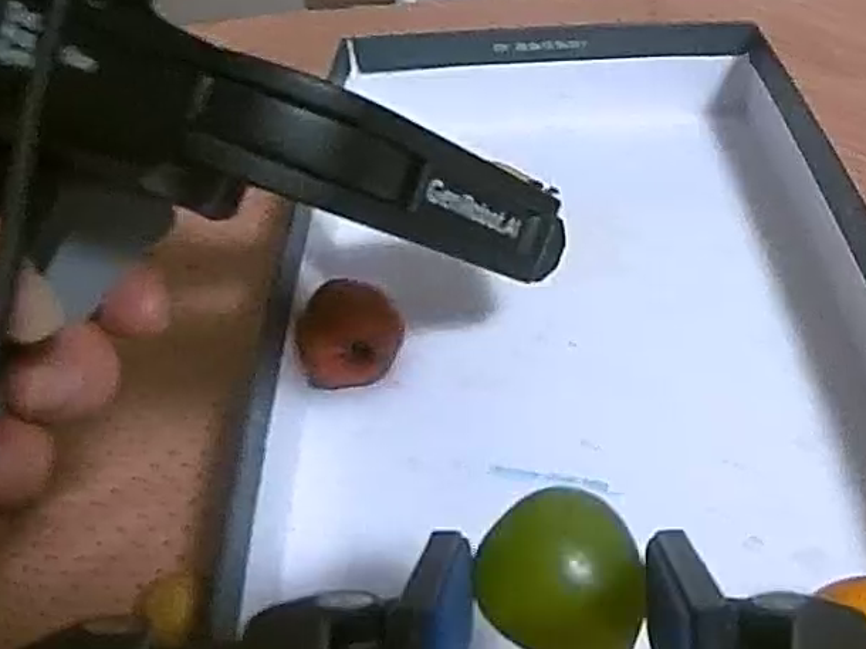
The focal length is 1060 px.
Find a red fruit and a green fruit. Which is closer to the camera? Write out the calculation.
Red fruit: pixel (349, 331), depth ≈ 29.4 cm
Green fruit: pixel (554, 575), depth ≈ 14.1 cm
Compare the depths: 14.1 < 29.4
Answer: green fruit
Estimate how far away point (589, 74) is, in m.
0.43
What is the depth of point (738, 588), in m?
0.25
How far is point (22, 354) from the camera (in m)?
0.18
